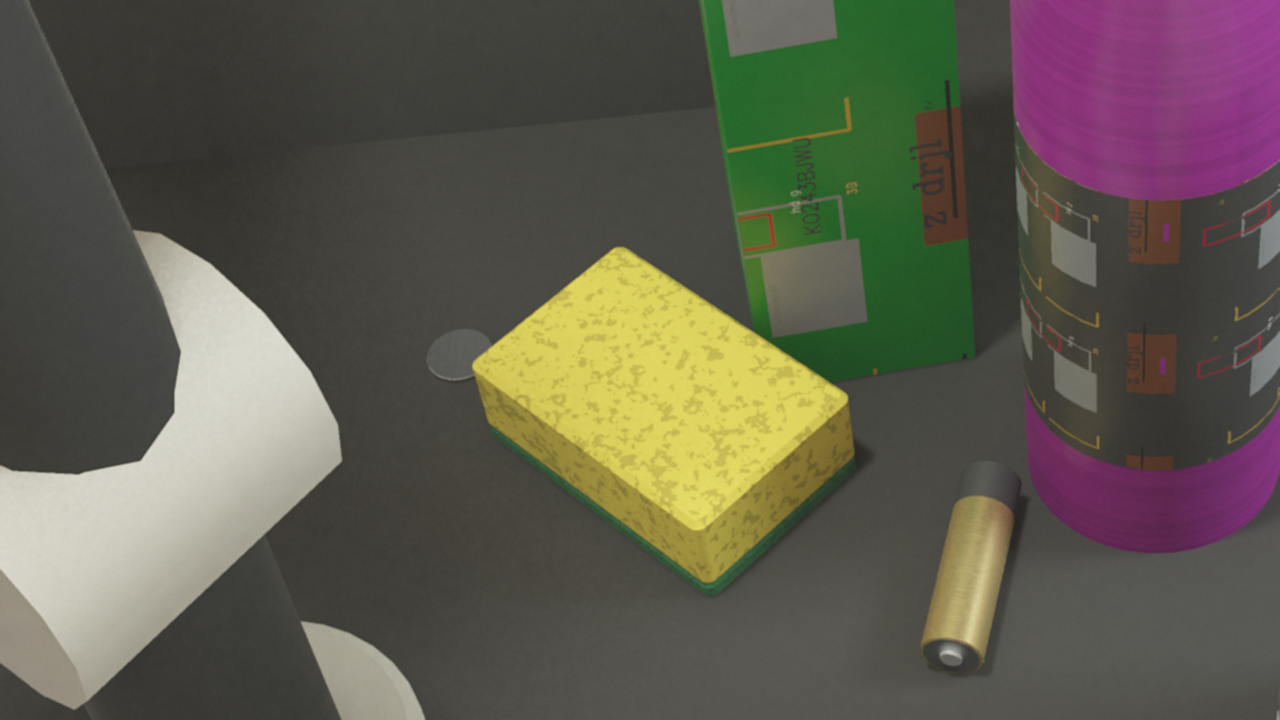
What is the distance between the camera and the sponge at pixel (667, 418)? Tell me briefly. The sponge at pixel (667, 418) sits about 761 millimetres away.
Find the distance between the battery at pixel (971, 568) and the camera. Tell me briefly. Its depth is about 732 millimetres.
In three-dimensional space, how far apart are the battery at pixel (971, 568) and pixel (573, 185)? Tell me briefly. roughly 228 millimetres
